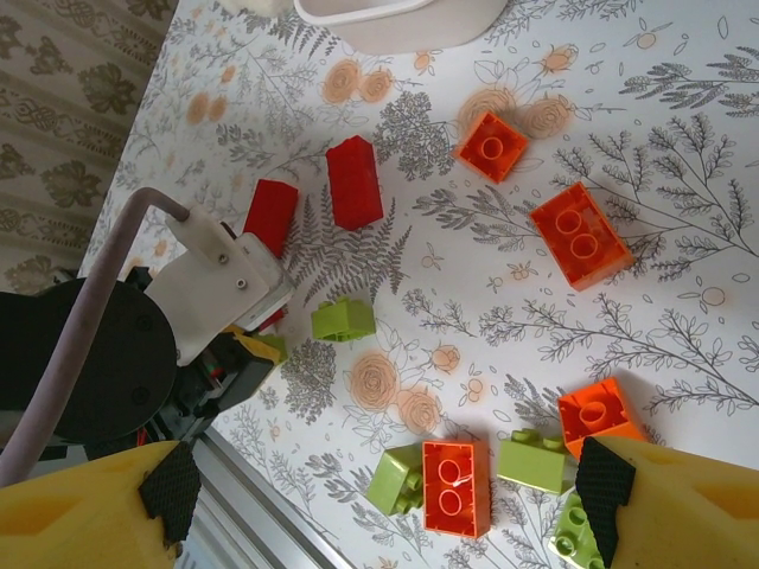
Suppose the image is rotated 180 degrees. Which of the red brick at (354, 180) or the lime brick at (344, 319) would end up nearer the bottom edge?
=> the red brick
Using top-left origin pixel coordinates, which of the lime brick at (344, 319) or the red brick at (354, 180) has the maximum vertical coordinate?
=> the lime brick
